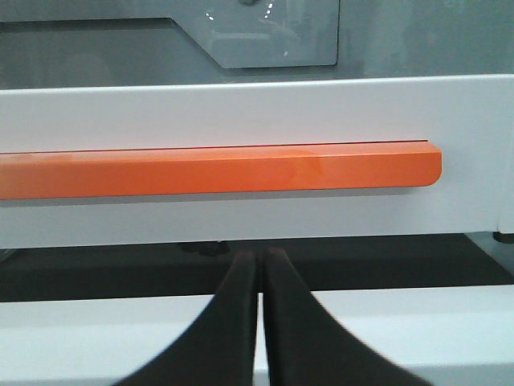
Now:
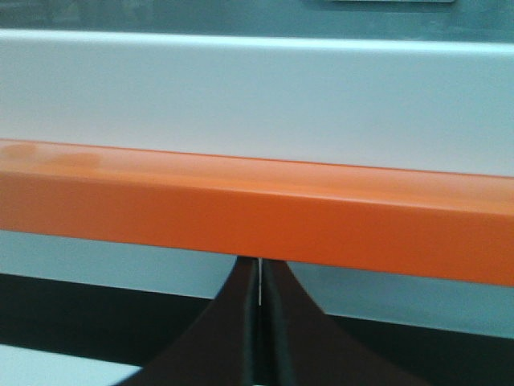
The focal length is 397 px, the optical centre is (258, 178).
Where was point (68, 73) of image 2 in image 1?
[49, 103]
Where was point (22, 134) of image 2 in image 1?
[20, 142]
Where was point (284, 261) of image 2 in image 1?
on the gripper
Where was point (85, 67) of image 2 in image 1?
[59, 99]
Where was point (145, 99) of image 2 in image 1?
[94, 114]
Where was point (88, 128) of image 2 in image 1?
[61, 133]
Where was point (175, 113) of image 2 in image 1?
[111, 120]
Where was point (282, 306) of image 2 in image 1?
on the gripper
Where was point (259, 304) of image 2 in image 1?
on the gripper
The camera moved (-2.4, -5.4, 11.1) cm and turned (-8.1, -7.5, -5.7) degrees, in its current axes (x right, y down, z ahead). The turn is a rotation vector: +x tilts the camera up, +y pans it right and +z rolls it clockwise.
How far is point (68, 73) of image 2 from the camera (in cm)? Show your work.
In image 1: (49, 103)
Lens distortion: small
Corrected for the turn = (49, 103) rotated by (8.1, 7.5, 5.7) degrees = (115, 31)
Disparity in x = 115 - 68 = 47 px
Pixels from centre = 115 - 258 = -143 px
Depth = (focal length · move right - pixels from centre · move ahead) / disparity = (397 · (-2.4) - (-143) · 11.1) / 47 = (-952.8 - (-1587.3)) / 47 = 634.5 / 47 = 13.5 cm
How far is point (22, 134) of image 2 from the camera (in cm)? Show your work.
In image 1: (20, 142)
Lens distortion: small
Corrected for the turn = (20, 142) rotated by (8.1, 7.5, 5.7) degrees = (88, 68)
Disparity in x = 88 - 22 = 66 px
Pixels from centre = 88 - 258 = -170 px
Depth = (focal length · move right - pixels from centre · move ahead) / disparity = (397 · (-2.4) - (-170) · 11.1) / 66 = (-952.8 - (-1887)) / 66 = 934.2 / 66 = 14.2 cm
